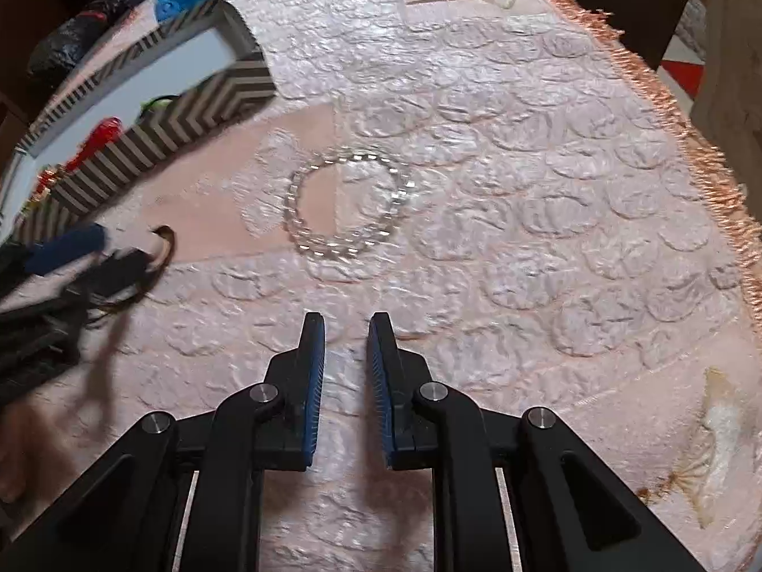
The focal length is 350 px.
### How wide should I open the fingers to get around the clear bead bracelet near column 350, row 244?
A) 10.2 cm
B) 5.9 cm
B) 5.9 cm

